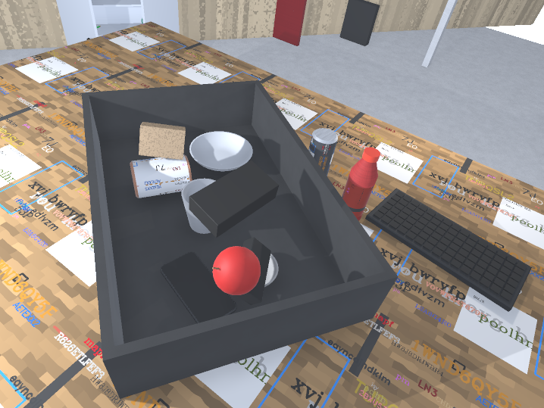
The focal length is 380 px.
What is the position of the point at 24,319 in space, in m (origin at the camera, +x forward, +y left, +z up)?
(0.561, 0.369, -0.173)

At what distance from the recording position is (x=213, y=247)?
69.7 cm

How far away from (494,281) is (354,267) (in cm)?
28.1

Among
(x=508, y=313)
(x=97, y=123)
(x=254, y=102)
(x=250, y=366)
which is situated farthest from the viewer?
(x=254, y=102)

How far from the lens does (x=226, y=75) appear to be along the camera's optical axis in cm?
119.1

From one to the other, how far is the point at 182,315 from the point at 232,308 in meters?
0.077

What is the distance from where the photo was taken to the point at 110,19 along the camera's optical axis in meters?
2.235

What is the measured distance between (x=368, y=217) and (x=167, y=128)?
17.25 inches

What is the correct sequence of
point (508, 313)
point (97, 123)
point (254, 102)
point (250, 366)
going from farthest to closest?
1. point (254, 102)
2. point (97, 123)
3. point (508, 313)
4. point (250, 366)

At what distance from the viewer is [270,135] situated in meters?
0.887

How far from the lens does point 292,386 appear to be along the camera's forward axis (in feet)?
1.775

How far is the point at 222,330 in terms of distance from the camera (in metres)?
0.471

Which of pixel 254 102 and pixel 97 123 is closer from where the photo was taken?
pixel 97 123

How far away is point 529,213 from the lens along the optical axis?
88.4 cm

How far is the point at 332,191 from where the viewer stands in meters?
0.671

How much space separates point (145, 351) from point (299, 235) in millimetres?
382

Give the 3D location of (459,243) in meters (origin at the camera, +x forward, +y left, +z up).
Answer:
(0.763, -0.373, -0.078)

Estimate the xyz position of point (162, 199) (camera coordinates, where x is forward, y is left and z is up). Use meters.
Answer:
(0.769, 0.223, 0.009)

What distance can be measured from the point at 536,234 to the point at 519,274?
6.71 inches

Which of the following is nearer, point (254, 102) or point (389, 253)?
point (389, 253)

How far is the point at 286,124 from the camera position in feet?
2.648

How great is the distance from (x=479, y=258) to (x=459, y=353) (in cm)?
21.5
